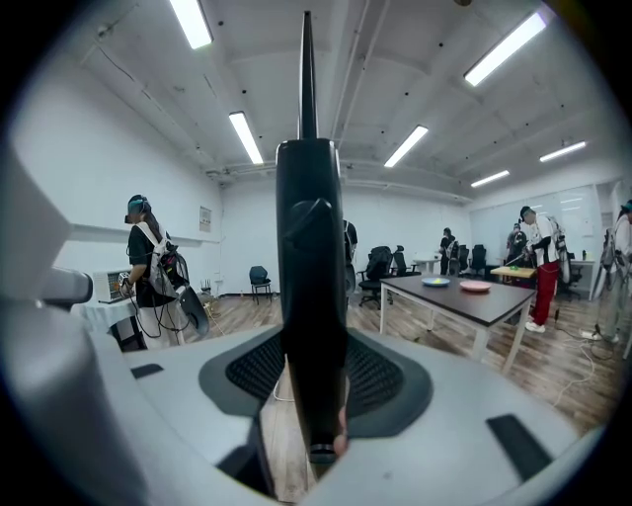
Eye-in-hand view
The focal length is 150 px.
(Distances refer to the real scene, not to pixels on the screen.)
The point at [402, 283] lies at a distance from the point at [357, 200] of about 271 cm.
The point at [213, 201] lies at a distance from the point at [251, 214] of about 99 cm.
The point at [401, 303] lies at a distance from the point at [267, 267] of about 307 cm.
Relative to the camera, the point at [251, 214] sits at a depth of 349 cm.
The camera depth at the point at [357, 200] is 349 cm.
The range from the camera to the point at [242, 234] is 348 cm.
